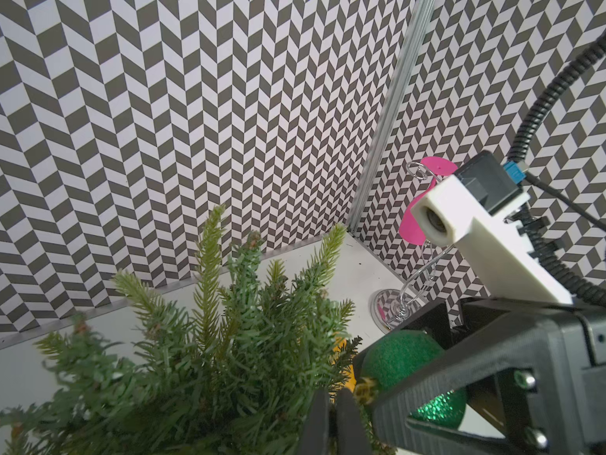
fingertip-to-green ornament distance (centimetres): 5.9
